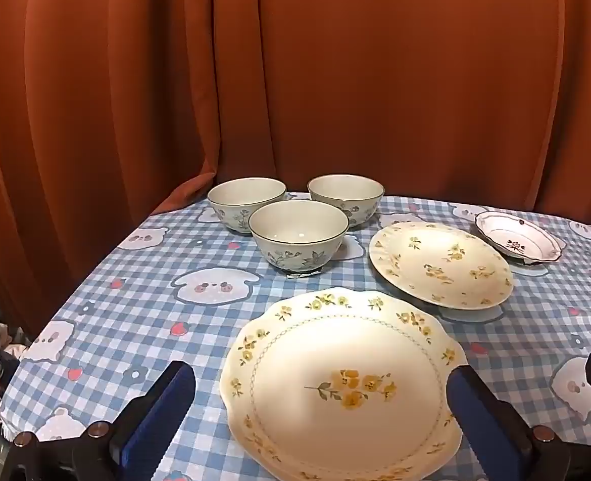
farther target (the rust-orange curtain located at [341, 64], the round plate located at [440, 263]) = the rust-orange curtain
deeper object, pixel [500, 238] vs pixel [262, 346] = pixel [500, 238]
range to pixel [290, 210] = 17.4 inches
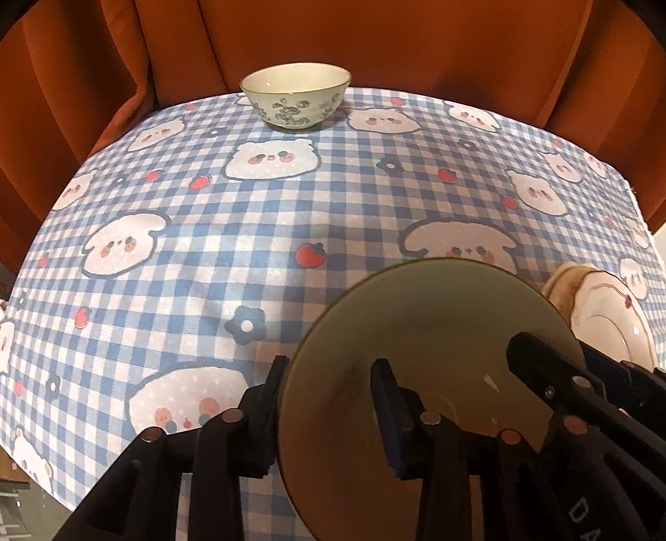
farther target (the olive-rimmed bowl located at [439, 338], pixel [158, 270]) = pixel [158, 270]
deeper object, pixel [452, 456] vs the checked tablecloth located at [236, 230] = the checked tablecloth located at [236, 230]
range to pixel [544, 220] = 10.1 inches
